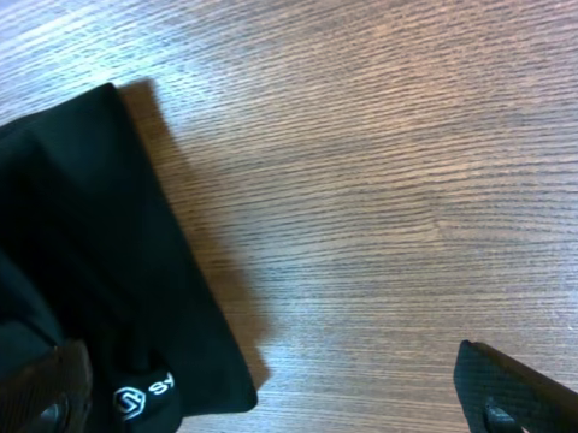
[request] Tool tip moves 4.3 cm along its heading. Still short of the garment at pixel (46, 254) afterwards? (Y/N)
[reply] Y
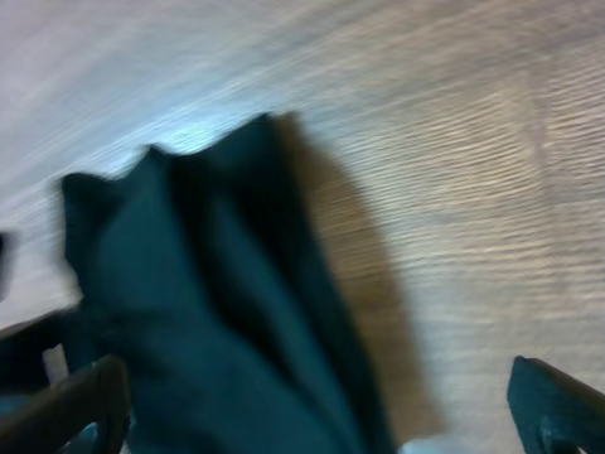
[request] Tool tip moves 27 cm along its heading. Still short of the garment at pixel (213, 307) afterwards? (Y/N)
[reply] N
